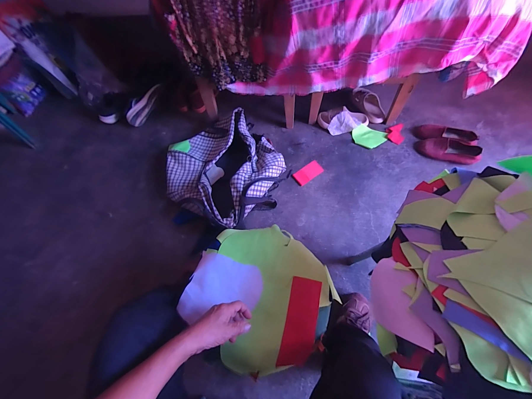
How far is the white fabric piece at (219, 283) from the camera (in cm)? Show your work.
Opposite edges: (182, 293), (262, 293)
True span ≈ 17.6 cm
Span in pixels = 262 − 182 = 80 px
Focal length ≈ 240 px
Distance = focal length × true span / span in pixels = 240 × 17.6 / 80 = 52.8 cm
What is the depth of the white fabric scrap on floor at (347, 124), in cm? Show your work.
Opposite edges: (330, 134), (363, 114)
True span ≈ 16.5 cm
Span in pixels = √((363 − 330)² + (134 − 114)²) = 39 px
Distance = focal length × true span / span in pixels = 240 × 16.5 / 39 = 101.5 cm
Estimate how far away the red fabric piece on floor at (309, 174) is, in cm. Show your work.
Opposite edges: (296, 181), (320, 165)
True span ≈ 11.8 cm
Span in pixels = √((320 − 296)² + (181 − 165)²) = 29 px
Distance = focal length × true span / span in pixels = 240 × 11.8 / 29 = 97.7 cm
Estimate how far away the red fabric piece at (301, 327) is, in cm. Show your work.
Opposite edges: (310, 279), (293, 365)
True span ≈ 18.5 cm
Span in pixels = √((310 − 293)² + (365 − 279)²) = 88 px
Distance = focal length × true span / span in pixels = 240 × 18.5 / 88 = 50.5 cm
